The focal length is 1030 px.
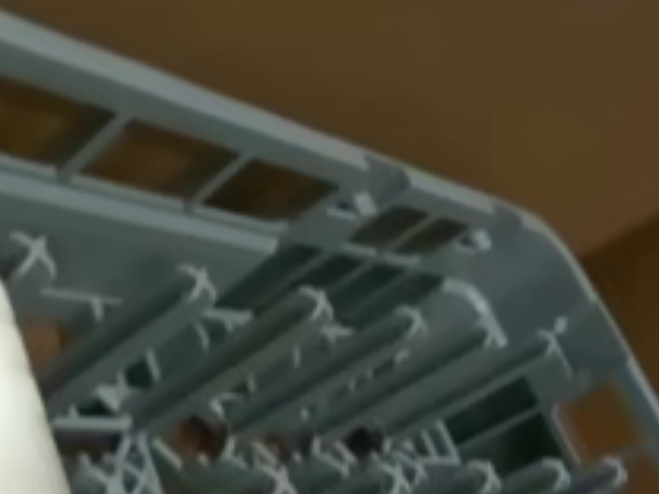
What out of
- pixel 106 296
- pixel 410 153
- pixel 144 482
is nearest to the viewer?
pixel 144 482

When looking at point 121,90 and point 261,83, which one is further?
point 261,83

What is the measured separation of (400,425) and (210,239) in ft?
0.496

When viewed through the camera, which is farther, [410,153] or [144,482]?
[410,153]

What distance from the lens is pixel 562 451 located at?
0.456m

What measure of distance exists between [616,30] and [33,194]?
23.9cm

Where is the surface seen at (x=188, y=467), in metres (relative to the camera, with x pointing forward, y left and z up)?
(0.313, 0.043, -0.068)

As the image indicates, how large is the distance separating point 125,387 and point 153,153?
2.95 inches

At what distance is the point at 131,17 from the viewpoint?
0.928 feet

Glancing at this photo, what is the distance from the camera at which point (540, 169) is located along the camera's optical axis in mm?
492

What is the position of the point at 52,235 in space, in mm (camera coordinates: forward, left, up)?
(287, 79, 4)

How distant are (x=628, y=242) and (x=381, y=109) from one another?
0.316 meters

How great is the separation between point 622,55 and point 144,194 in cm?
21.6

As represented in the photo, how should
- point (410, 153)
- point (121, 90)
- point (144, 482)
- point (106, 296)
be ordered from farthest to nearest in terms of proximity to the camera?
point (410, 153) > point (106, 296) > point (144, 482) > point (121, 90)

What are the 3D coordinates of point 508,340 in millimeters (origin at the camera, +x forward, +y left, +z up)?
(475, -74, -42)

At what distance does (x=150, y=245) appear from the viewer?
0.314 m

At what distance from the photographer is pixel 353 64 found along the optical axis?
35.2 cm

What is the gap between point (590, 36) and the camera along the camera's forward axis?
1.349 ft

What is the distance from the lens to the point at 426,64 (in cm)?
37.4

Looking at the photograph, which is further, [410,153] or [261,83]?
[410,153]

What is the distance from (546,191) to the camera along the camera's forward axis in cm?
51.8

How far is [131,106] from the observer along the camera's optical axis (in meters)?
0.263

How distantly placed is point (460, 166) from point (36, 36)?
248 millimetres
